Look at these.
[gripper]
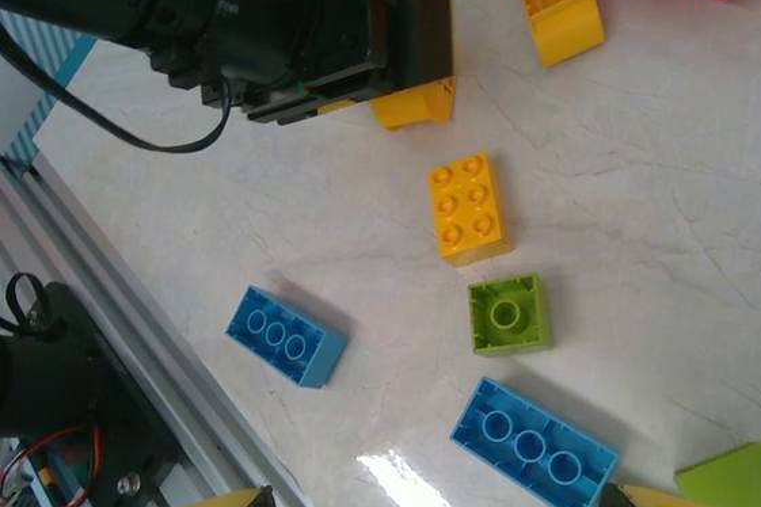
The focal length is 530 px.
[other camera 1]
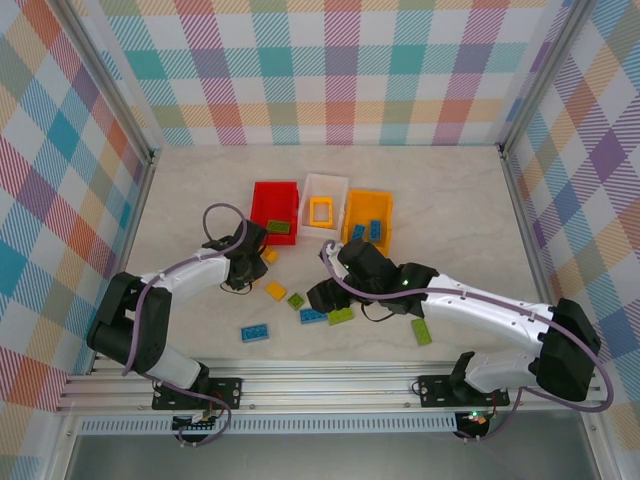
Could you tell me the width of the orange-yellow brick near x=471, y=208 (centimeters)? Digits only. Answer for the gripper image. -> 3.3
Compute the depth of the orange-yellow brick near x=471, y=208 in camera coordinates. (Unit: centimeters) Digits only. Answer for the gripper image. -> 25.7
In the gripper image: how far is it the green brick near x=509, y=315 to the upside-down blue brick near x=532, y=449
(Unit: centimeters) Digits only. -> 6.0
